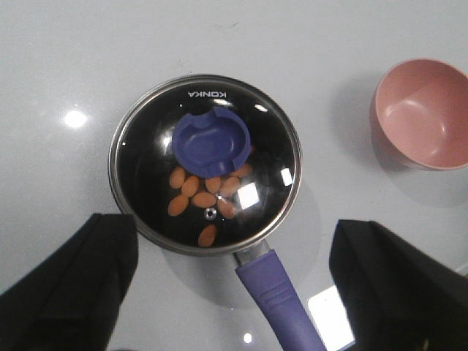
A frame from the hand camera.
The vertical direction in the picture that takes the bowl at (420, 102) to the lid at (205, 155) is down.
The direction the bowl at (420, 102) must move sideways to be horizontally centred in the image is left.
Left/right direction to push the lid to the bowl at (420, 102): right.
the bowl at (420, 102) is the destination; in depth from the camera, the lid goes farther
